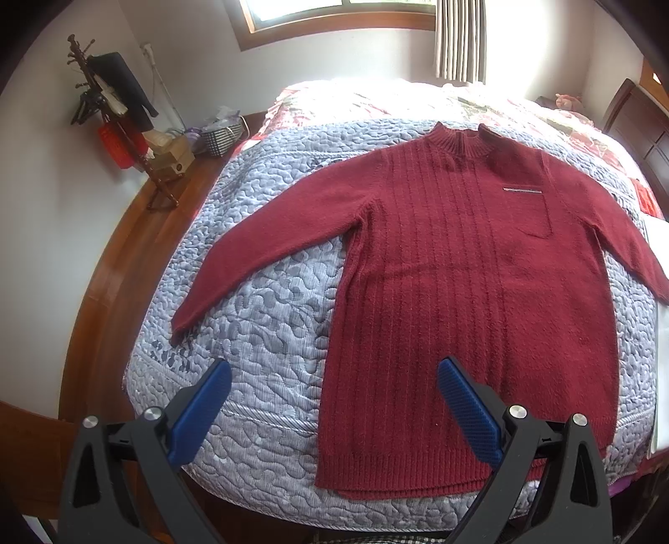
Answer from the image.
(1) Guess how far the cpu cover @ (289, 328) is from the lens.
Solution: Not found
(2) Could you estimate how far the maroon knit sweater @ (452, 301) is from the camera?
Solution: 30 centimetres
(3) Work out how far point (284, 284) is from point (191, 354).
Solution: 20 centimetres
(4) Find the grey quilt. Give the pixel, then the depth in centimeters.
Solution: (259, 318), 32 centimetres
